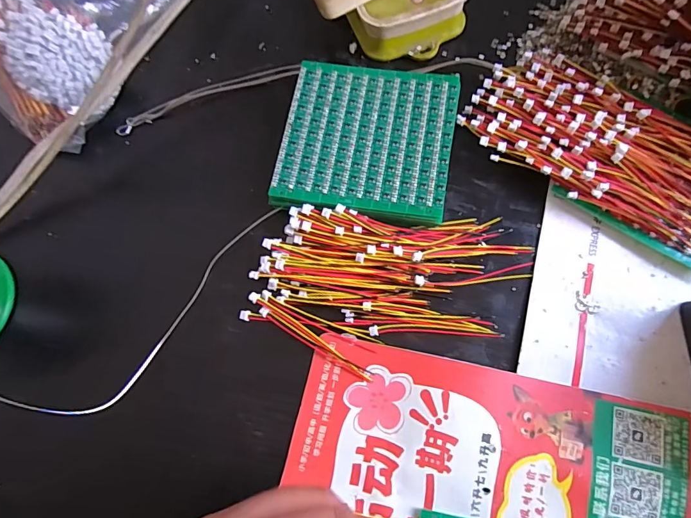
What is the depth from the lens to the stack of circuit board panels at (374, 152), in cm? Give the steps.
Opposite edges: (283, 129), (451, 151)
Physical span across the line of sight ≈ 10.3 cm
Apparent span = √((451 − 283)² + (151 − 129)²) = 169 px
Focal length ≈ 410 px
Distance from the camera = focal length × physical span / apparent span = 410 × 10.3 / 169 = 25.0 cm
